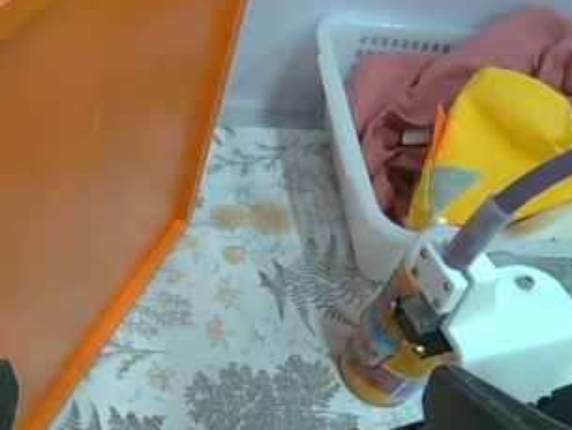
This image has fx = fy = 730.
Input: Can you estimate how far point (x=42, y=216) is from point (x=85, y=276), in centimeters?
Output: 11.4
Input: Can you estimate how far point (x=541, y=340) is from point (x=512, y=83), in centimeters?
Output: 41.8
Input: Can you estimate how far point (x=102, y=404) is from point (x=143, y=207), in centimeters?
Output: 14.2
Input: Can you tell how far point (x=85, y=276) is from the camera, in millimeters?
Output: 421
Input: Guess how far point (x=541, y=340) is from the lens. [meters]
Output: 0.251
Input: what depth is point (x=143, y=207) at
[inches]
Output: 18.9
